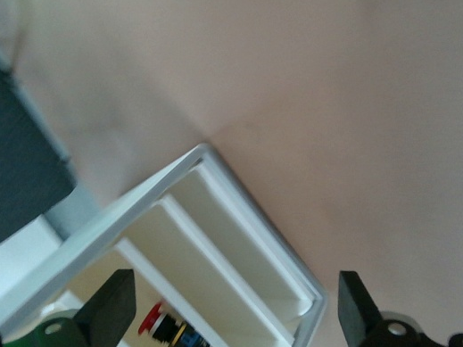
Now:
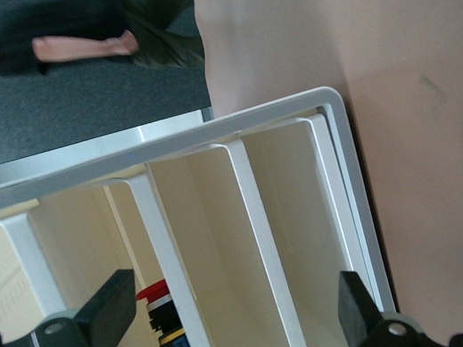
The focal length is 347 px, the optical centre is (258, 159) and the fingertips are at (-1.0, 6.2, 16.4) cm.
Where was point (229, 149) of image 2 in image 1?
[165, 202]
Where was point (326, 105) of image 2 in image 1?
[205, 155]
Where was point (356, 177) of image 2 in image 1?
[243, 193]
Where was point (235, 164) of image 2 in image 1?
[175, 212]
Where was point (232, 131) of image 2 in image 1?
[164, 188]
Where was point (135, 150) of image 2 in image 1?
[118, 220]
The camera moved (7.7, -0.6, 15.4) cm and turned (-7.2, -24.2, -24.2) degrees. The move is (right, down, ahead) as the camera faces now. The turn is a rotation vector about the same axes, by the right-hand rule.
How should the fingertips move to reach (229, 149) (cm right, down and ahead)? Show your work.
Match in image 1: (165, 202)
Lens distortion: small
With the camera's turn undone = (165, 202) rotated by (7.2, 24.2, 24.2) degrees = (310, 148)
Parallax in x = 310 - 229 = 81 px
Pixels from centre = 310 - 258 = 52 px
Depth = (focal length · move right - pixels from centre · move ahead) / parallax = (347 · 7.7 - 52 · 15.4) / 81 = (2671.9 - 800.8) / 81 = 1871.1 / 81 = 23.1 cm
Right of the camera = (x - centre x) · depth / focal length = (229 - 258) · 23.1 / 347 = -1.9 cm
Down from the camera = (y - centre y) · depth / focal length = (149 - 159) · 23.1 / 347 = -0.7 cm
Offset = (right, down, depth) - fingertips = (-1.9, -0.7, 23.1) - (-1.0, 6.2, 16.4) = (-0.9, -6.9, 6.7) cm
Between the fingers? no
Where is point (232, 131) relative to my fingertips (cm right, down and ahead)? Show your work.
Match in image 1: (164, 188)
Lens distortion: small
With the camera's turn undone = (164, 188) rotated by (7.2, 24.2, 24.2) degrees = (315, 135)
Parallax in x = 315 - 232 = 83 px
Pixels from centre = 315 - 258 = 57 px
Depth = (focal length · move right - pixels from centre · move ahead) / parallax = (347 · 7.7 - 57 · 15.4) / 83 = (2671.9 - 877.8) / 83 = 1794.1 / 83 = 21.6 cm
Right of the camera = (x - centre x) · depth / focal length = (232 - 258) · 21.6 / 347 = -1.6 cm
Down from the camera = (y - centre y) · depth / focal length = (131 - 159) · 21.6 / 347 = -1.7 cm
Offset = (right, down, depth) - fingertips = (-1.6, -1.7, 21.6) - (-1.0, 6.2, 16.4) = (-0.6, -7.9, 5.2) cm
Between the fingers? no
